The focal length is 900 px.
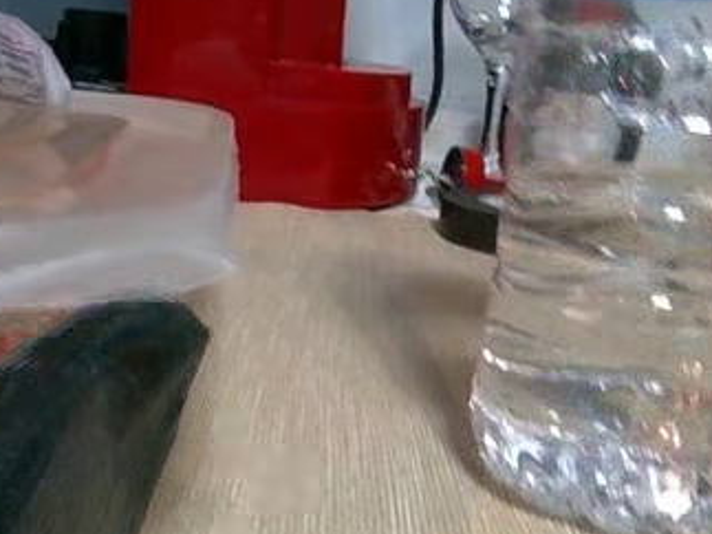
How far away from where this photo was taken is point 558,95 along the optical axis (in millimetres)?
155

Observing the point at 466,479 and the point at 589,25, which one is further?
the point at 466,479

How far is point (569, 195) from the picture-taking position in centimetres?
15.6

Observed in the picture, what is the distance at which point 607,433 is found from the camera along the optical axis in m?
0.159

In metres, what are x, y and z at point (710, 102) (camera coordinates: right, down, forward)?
(0.058, -0.027, 0.143)

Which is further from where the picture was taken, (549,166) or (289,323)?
(289,323)

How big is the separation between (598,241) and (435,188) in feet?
1.064

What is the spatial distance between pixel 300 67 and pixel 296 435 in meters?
0.261

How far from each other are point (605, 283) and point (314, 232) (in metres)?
0.233

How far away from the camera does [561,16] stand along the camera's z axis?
0.151m

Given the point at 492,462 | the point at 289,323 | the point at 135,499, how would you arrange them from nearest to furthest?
the point at 135,499 < the point at 492,462 < the point at 289,323

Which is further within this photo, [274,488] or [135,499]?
[274,488]

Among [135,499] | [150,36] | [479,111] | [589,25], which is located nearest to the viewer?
[135,499]

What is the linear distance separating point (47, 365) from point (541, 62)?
0.110 m

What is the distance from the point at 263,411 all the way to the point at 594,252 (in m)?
0.083

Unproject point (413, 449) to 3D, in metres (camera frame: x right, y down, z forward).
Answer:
(0.012, 0.038, 0.188)

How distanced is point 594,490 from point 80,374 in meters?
0.111

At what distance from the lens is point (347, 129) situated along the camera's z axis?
1.391 ft

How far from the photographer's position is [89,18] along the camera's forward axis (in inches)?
21.47

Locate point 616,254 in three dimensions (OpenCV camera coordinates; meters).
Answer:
(0.045, -0.002, 0.153)

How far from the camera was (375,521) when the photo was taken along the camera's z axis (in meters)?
0.159

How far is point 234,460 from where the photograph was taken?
175 millimetres

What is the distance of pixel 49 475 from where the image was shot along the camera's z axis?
67mm
